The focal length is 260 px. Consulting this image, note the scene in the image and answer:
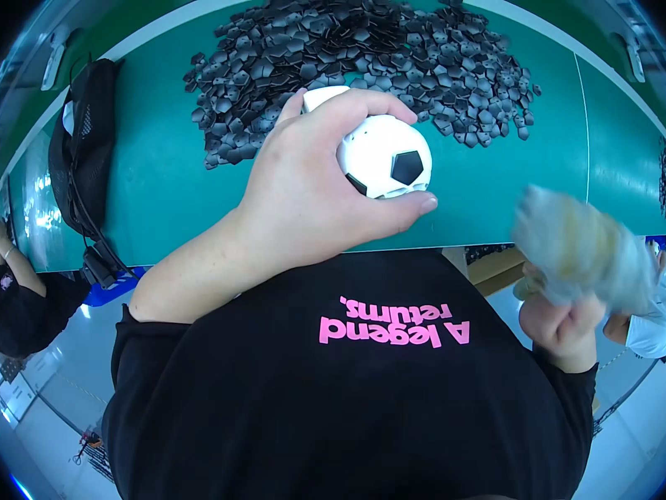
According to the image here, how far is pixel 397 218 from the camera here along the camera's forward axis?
0.453 feet

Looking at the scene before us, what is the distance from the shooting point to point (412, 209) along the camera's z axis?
13.9cm

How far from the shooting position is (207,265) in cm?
16.4

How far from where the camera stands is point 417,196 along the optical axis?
139 millimetres

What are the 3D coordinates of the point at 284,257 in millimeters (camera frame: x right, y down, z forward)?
(-29, 4, 148)

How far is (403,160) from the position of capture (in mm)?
121

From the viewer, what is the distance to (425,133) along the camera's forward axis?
0.26 metres

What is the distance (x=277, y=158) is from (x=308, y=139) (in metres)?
0.02

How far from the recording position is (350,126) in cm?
12.7

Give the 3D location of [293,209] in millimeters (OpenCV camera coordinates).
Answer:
(-20, -21, 130)

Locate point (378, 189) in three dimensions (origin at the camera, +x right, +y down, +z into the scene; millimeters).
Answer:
(25, -33, 134)

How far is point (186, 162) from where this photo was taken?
26.0 cm

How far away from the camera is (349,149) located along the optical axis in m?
0.13
